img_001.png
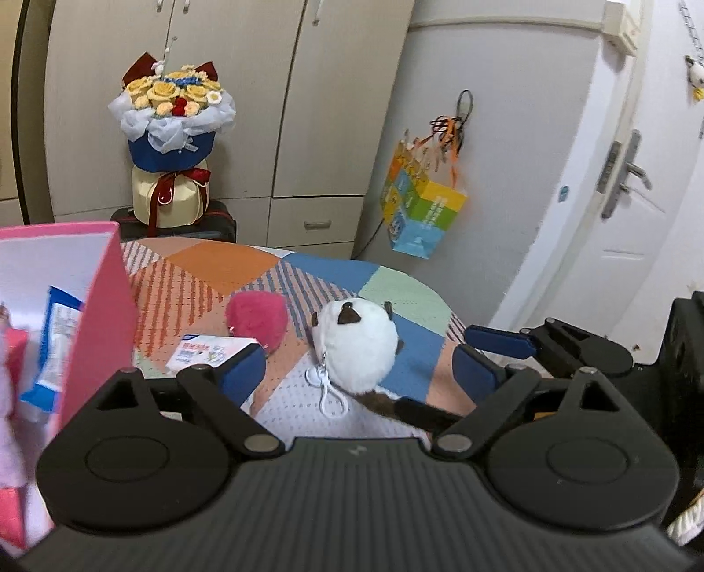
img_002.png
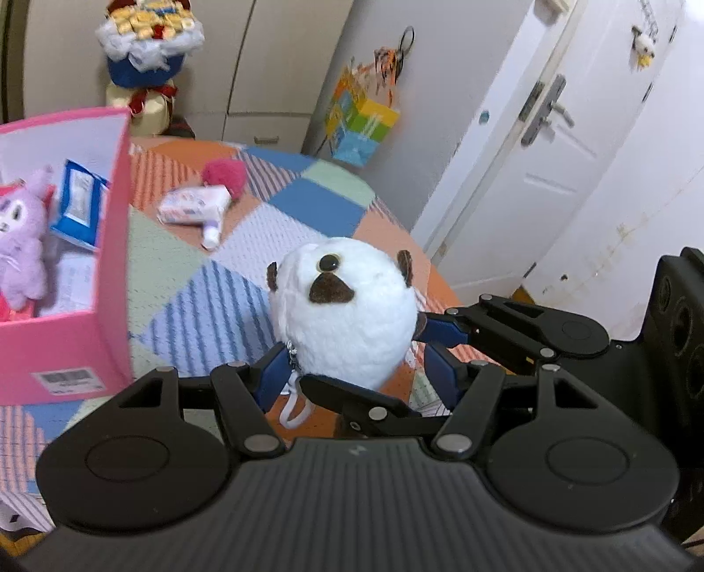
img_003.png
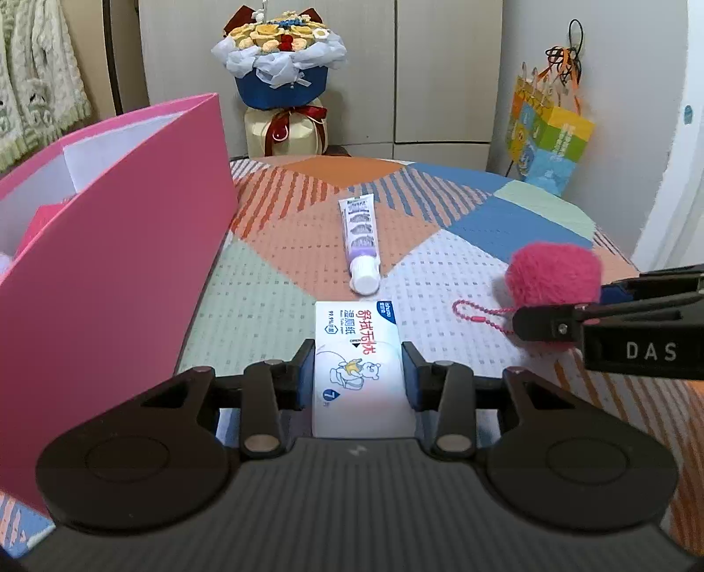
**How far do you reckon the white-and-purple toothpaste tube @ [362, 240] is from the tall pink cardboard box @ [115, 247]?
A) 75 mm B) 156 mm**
B

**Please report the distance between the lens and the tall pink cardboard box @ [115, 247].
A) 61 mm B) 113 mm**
B

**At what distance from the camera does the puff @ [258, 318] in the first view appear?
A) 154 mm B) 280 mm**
B

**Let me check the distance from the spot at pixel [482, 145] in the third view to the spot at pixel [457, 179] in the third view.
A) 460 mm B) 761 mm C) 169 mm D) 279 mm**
B

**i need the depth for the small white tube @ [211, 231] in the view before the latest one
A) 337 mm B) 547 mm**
A

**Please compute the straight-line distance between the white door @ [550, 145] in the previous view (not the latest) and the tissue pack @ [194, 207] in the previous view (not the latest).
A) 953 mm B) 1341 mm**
A

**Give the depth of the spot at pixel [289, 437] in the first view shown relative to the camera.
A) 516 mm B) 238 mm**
B

